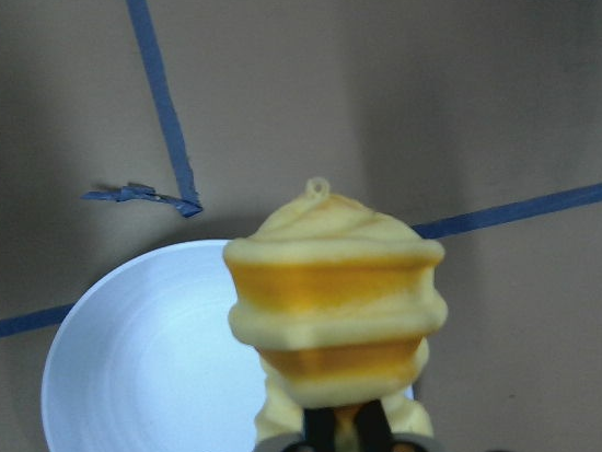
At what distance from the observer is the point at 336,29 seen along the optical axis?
0.852ft

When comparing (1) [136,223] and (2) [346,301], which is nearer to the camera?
(2) [346,301]

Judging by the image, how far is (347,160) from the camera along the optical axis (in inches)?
10.74

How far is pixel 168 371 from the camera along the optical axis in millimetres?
293

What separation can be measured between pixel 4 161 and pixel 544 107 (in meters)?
0.288

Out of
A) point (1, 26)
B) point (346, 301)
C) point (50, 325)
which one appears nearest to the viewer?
point (346, 301)

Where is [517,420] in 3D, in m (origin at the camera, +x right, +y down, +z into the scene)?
(0.129, 0.117, 0.303)

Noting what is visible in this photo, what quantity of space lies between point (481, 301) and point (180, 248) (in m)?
0.169

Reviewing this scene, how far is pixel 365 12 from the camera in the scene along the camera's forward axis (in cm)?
25.8

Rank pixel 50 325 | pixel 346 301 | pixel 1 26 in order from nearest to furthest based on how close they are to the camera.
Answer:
pixel 346 301
pixel 1 26
pixel 50 325

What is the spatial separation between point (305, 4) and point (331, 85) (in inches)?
1.64

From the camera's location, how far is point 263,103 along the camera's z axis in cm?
26.7

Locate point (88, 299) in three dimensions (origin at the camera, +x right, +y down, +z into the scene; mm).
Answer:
(-108, 37, 258)

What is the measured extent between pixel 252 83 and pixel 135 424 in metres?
0.206

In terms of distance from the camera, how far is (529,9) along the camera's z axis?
0.258 m

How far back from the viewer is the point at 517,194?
0.276 m

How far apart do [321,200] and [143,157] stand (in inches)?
6.15

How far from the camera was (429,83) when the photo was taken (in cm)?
26.5

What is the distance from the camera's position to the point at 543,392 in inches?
11.79

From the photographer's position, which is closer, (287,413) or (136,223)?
(287,413)

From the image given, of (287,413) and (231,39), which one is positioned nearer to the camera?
(287,413)

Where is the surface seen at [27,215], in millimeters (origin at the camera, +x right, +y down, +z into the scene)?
(-150, -6, 280)

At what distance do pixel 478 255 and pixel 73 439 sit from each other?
0.249m
